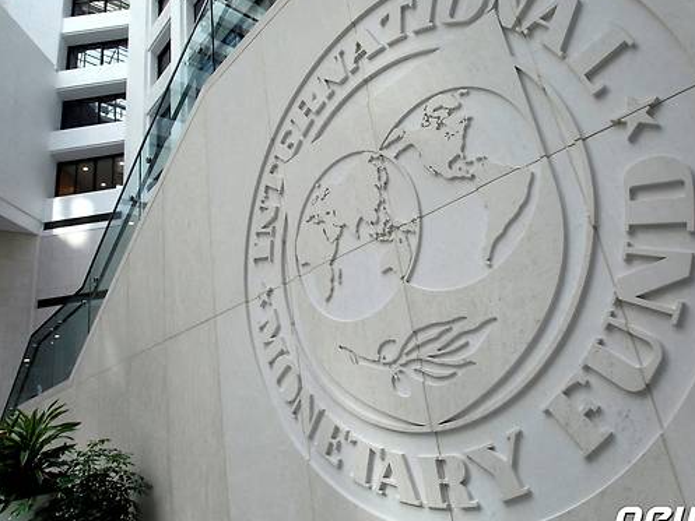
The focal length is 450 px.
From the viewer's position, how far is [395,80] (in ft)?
9.09

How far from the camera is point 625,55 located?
74.7 inches

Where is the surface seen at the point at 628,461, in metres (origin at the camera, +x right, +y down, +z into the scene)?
(1.07, 0.77, 1.74)

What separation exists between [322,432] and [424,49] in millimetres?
2415

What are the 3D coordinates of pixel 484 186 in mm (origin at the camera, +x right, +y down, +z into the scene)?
(713, -388, 2327)

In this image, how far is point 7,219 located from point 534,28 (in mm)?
15455

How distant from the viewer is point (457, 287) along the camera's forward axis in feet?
7.75

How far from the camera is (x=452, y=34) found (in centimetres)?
250

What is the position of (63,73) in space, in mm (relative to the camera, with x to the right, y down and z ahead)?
(-10381, -6861, 16139)

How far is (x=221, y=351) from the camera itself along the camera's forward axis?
3.73 metres

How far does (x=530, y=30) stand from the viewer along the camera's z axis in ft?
7.14

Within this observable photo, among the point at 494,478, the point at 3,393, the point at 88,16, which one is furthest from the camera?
the point at 88,16

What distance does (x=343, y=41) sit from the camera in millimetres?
3122

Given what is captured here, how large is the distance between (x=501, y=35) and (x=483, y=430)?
198cm

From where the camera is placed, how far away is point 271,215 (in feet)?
11.5

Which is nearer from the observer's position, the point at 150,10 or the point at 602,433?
the point at 602,433

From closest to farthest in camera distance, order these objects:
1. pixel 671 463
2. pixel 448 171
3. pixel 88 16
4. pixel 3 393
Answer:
pixel 671 463, pixel 448 171, pixel 3 393, pixel 88 16

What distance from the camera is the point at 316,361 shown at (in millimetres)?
2978

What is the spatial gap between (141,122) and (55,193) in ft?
14.7

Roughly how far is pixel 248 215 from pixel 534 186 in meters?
2.33

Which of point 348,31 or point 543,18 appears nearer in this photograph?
point 543,18

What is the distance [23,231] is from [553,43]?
16147 millimetres
